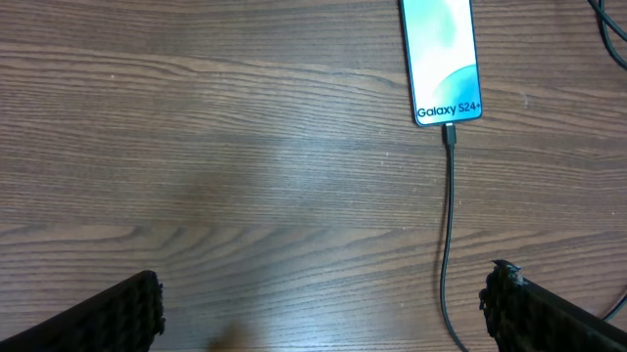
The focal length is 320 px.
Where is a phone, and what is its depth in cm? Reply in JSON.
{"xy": [443, 59], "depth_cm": 32.7}
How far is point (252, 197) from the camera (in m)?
0.32
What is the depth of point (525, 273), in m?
0.36
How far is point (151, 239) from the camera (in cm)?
30.6
